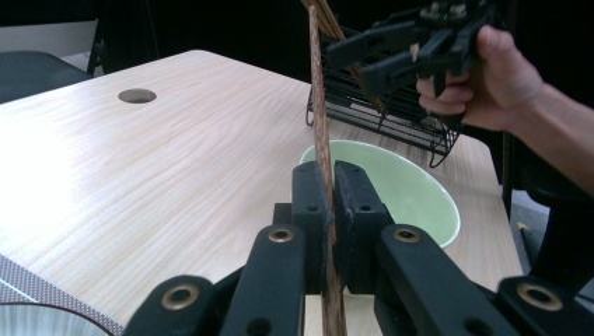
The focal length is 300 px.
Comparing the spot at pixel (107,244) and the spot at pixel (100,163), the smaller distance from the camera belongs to the spot at pixel (107,244).
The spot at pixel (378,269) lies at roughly 3 inches from the camera.
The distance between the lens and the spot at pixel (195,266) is 9 inches.
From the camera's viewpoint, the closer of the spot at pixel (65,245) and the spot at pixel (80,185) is the spot at pixel (65,245).
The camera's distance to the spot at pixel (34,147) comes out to 12 inches.
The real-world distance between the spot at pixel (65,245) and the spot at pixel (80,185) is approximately 3 inches.
